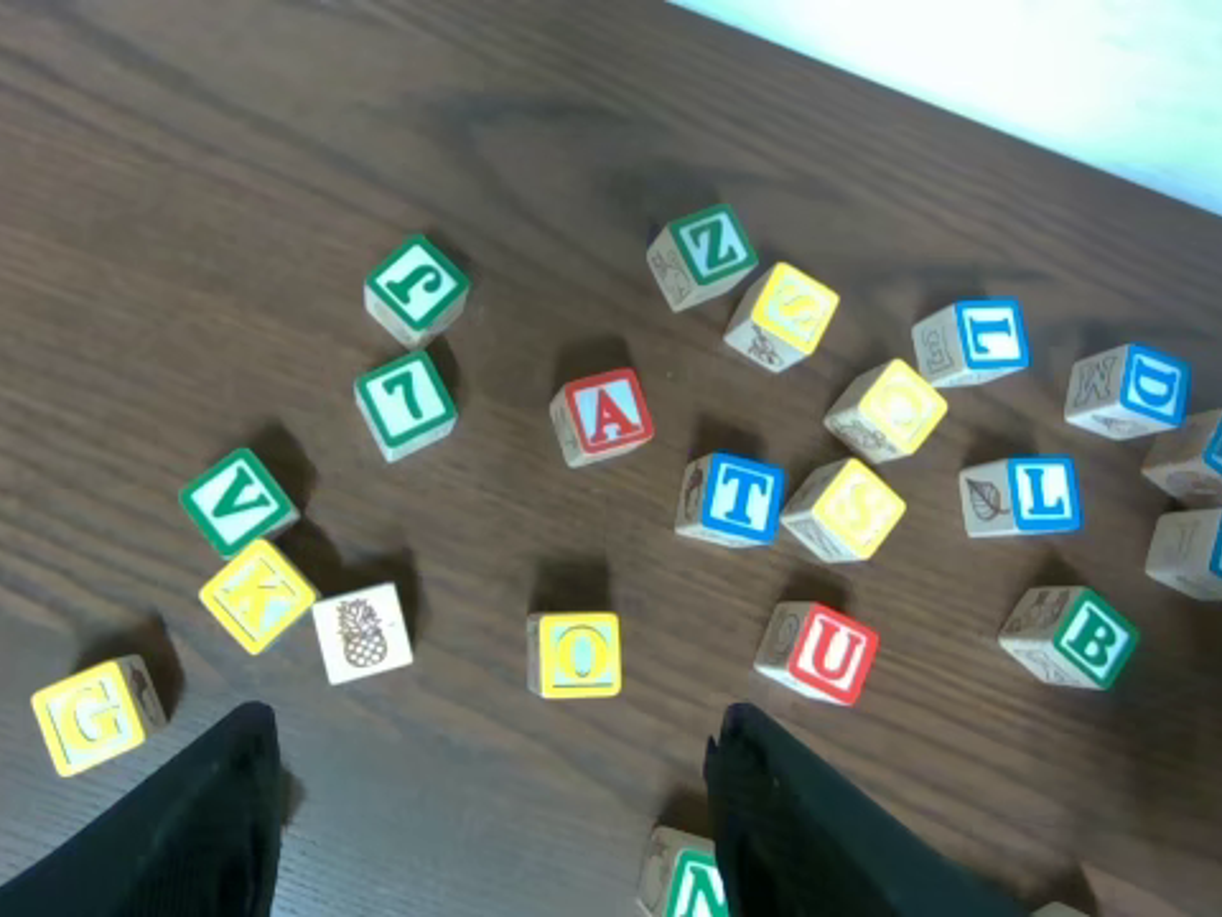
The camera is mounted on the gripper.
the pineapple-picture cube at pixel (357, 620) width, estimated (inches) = 1.2
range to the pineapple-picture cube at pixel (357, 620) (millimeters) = 294
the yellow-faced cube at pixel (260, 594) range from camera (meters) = 0.292
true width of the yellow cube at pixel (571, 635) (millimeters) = 33
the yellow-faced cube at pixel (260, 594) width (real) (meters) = 0.031
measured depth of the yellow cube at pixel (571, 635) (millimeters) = 303
